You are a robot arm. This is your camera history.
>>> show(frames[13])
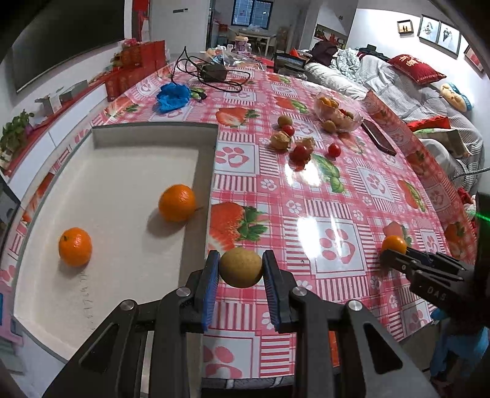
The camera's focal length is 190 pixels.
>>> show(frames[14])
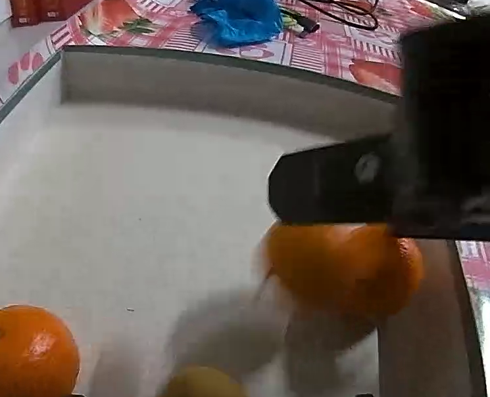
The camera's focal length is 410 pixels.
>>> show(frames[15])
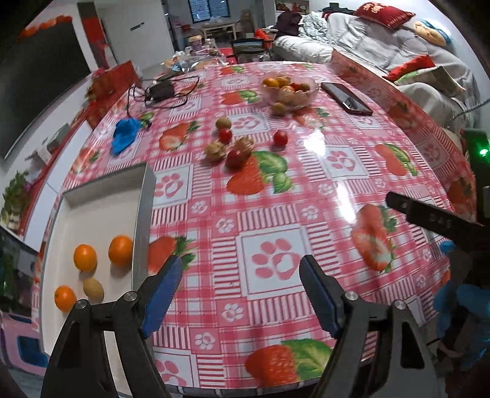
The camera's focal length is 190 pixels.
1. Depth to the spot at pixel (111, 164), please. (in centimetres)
30.8 centimeters
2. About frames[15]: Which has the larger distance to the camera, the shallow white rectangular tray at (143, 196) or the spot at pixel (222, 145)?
the spot at pixel (222, 145)
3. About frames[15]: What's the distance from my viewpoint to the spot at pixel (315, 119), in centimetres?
30.2 centimeters
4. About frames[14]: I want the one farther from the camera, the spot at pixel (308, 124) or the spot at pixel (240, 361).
the spot at pixel (308, 124)
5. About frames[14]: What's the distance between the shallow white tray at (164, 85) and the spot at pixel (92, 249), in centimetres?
11.9 centimeters
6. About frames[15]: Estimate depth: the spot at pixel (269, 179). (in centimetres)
23.6 centimeters
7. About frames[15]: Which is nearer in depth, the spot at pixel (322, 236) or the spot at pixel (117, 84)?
the spot at pixel (322, 236)
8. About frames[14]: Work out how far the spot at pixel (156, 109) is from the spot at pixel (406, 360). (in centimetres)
19.0 centimeters
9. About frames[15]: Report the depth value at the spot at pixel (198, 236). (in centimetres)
20.4 centimeters
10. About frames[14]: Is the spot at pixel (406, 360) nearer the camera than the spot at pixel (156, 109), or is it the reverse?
the spot at pixel (406, 360)
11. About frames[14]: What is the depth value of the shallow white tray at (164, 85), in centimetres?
23.5 centimeters
